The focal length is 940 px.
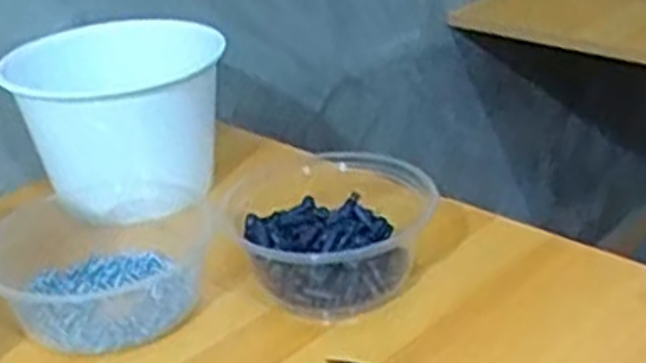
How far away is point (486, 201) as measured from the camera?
1174 millimetres

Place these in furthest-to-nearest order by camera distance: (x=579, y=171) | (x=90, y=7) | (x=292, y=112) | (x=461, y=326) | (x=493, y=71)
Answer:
(x=579, y=171) → (x=493, y=71) → (x=292, y=112) → (x=90, y=7) → (x=461, y=326)

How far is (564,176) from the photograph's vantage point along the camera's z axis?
1225 mm

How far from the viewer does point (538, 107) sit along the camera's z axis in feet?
3.717

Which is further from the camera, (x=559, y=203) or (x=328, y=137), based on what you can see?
(x=559, y=203)

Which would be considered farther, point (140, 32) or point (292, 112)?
point (292, 112)

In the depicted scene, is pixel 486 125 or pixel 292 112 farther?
pixel 486 125

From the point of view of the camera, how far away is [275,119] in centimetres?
89.2

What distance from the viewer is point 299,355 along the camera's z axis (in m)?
0.520

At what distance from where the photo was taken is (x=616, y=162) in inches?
51.35

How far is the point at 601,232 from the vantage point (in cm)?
131.2

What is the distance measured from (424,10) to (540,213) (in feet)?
1.289

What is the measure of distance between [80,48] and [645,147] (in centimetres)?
91.3

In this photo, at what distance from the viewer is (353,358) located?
513 millimetres

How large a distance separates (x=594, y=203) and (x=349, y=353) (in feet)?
2.773

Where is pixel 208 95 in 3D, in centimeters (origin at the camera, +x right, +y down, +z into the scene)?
(-8.3, -6.2, 68.8)

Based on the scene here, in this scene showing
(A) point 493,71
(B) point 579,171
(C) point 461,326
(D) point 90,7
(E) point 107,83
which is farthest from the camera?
(B) point 579,171

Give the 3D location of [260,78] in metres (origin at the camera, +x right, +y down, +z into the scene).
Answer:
(-0.056, -0.093, 0.861)

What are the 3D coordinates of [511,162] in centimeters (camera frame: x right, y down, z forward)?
(23.4, -2.3, 116.3)

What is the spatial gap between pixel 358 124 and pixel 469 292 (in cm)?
43.5

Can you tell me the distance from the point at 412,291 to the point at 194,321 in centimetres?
13.1

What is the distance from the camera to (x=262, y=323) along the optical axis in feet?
1.805

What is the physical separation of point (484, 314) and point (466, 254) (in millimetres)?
63
